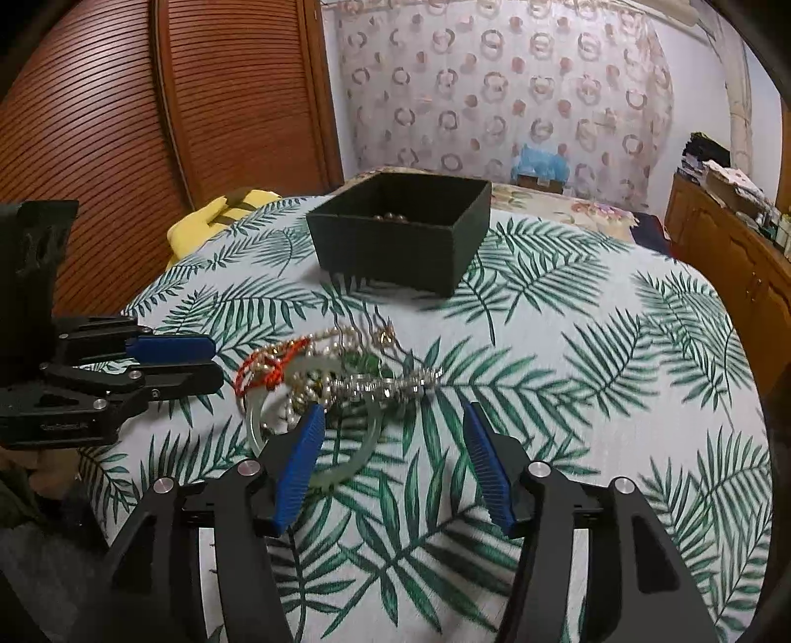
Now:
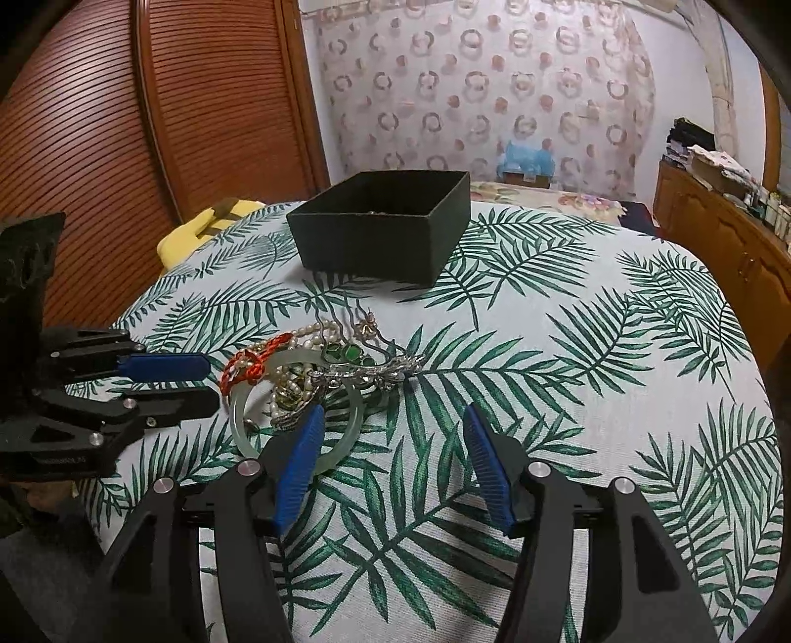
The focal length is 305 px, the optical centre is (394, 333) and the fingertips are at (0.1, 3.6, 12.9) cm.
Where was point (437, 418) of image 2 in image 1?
[453, 433]
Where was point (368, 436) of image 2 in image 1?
[384, 447]
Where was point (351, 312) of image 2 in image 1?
[369, 319]
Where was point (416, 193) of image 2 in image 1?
[435, 198]
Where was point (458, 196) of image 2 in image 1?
[479, 207]
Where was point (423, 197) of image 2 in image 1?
[442, 204]
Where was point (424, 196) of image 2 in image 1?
[444, 202]
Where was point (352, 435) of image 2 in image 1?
[369, 445]
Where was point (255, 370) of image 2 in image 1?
[275, 376]
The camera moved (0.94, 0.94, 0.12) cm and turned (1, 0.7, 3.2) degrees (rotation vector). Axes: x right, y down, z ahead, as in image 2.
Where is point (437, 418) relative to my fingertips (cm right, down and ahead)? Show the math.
In image 1: (453, 433)
Lens distortion: too large to triangulate
Depth ≈ 14.5 cm
Right of the camera ≈ 2.1 cm
Down from the camera ≈ 4.2 cm
Offset = (right, down, depth) − fingertips = (2.1, 4.2, 14.5) − (0.1, 3.6, 12.9) = (2.0, 0.6, 1.6) cm
If I closed now, would that point be between the fingertips? maybe
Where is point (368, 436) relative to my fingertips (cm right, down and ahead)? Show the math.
In image 1: (384, 447)
Lens distortion: small
Corrected for the turn = (384, 447) rotated by (-1, -0.7, -3.2) degrees = (387, 454)
Disparity in x = 387 − 368 = 19 px
Pixels from centre = 387 − 394 = -7 px
Depth = (focal length × move right − pixels from centre × move ahead) ÷ disparity = (305 × 0.94 − (-7) × 0.12) ÷ 19 = (286.7 − (-0.84)) ÷ 19 = 287.54 ÷ 19 = 15.1 cm
Right of the camera ≈ -1.4 cm
Down from the camera ≈ 5.4 cm
Offset = (right, down, depth) − fingertips = (-1.4, 5.4, 15.1) − (0.1, 3.6, 12.9) = (-1.5, 1.8, 2.2) cm
If I closed now, would that point be between the fingertips? no
